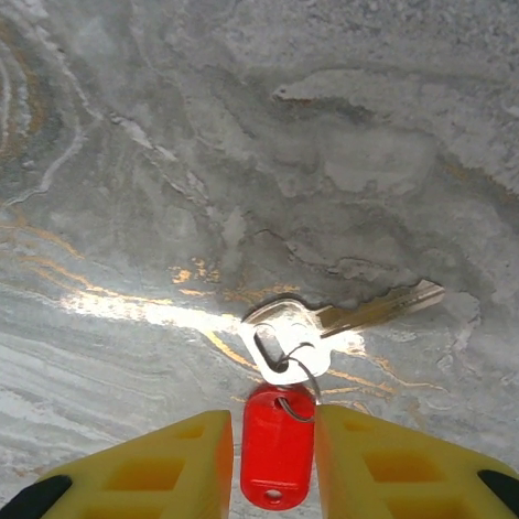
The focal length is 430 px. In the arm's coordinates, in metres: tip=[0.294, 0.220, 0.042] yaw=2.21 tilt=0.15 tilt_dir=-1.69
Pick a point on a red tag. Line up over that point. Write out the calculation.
Red tag: at (276, 446)
Going straight down, the gripper lands at: (283, 357)
Offset right in the image ≈ -0.003 m
Offset up in the image ≈ -0.025 m
Image right, in the arm's axes = (cos(yaw), sin(yaw)) = (cos(2.21), sin(2.21)) = (-0.597, 0.803)
Image up, in the arm's axes = (-sin(yaw), cos(yaw)) = (-0.803, -0.597)
Move = offset right * image right + offset up * image up = -0.003 * (-0.597, 0.803) + (-0.025) * (-0.803, -0.597) = (0.022, 0.013) m
New position = tip + move = (0.294, 0.220) + (0.022, 0.013) = (0.316, 0.233) m
Distance to move = sqrt(0.022^2 + 0.013^2) = 0.026 m
Lined up to begin with (within 0.02 m)? 0.026 >= 0.02, so no
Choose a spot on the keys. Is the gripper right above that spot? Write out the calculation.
Keys: at (348, 317)
Going straight down, the gripper lands at: (283, 357)
Offset right in the image ≈ 0.017 m
Offset up in the image ≈ 0.013 m
Image right, in the arm's axes = (cos(yaw), sin(yaw)) = (cos(2.21), sin(2.21)) = (-0.597, 0.803)
Image up, in the arm's axes = (-sin(yaw), cos(yaw)) = (-0.803, -0.597)
Move = offset right * image right + offset up * image up = 0.017 * (-0.597, 0.803) + 0.013 * (-0.803, -0.597) = (-0.021, 0.006) m
New position = tip + move = (0.294, 0.220) + (-0.021, 0.006) = (0.273, 0.226) m
Distance to move = sqrt((-0.021)^2 + 0.006^2) = 0.022 m
Lined up (within 0.02 m)? 0.022 >= 0.02, so no
